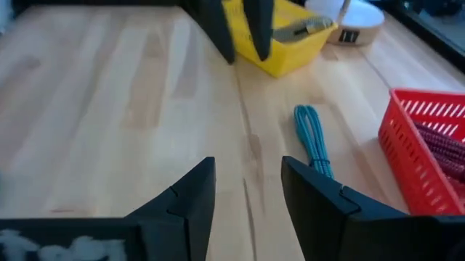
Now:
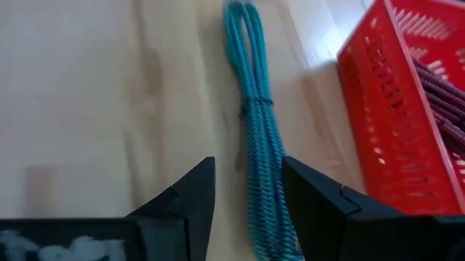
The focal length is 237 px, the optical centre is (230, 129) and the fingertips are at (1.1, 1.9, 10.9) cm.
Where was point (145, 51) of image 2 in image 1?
[250, 137]
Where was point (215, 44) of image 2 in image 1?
[291, 131]
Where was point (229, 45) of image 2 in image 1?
[298, 130]
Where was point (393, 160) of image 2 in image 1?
[423, 197]
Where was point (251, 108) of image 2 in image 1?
[315, 165]
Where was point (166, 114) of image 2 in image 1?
[264, 170]
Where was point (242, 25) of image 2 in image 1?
[306, 118]
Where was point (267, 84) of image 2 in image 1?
[324, 150]
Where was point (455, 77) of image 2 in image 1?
out of view
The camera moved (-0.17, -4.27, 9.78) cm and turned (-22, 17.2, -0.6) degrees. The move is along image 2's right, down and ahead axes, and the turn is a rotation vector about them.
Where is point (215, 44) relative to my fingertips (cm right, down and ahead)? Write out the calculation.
Same point in image 1: (291, 131)
Lens distortion: small
Without the rotation = (291, 131) rotated by (22, -17.2, 0.6) degrees = (220, 37)
Shift in y = 37 - 44 = -7 px, too small to triangulate
Depth by eye ≈ 15.9 cm
Right of the camera = (x - centre x) * depth / focal length = (215 - 230) * 15.9 / 237 = -1.0 cm
Down from the camera = (y - centre y) * depth / focal length = (44 - 129) * 15.9 / 237 = -5.7 cm
Offset = (right, down, depth) - fingertips = (-1.0, -5.7, 15.9) - (1.1, 1.9, 10.9) = (-2.1, -7.6, 5.0) cm
Would the fingertips close on that exact spot? no
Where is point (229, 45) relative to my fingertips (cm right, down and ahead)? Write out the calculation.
Same point in image 1: (298, 130)
Lens distortion: small
Without the rotation = (298, 130) rotated by (22, -17.2, 0.6) degrees = (227, 36)
Shift in y = 36 - 45 = -9 px, too small to triangulate
Depth by eye ≈ 15.4 cm
Right of the camera = (x - centre x) * depth / focal length = (229 - 230) * 15.4 / 237 = -0.1 cm
Down from the camera = (y - centre y) * depth / focal length = (45 - 129) * 15.4 / 237 = -5.5 cm
Offset = (right, down, depth) - fingertips = (-0.1, -5.5, 15.4) - (1.1, 1.9, 10.9) = (-1.2, -7.4, 4.5) cm
Would the fingertips close on that exact spot? no
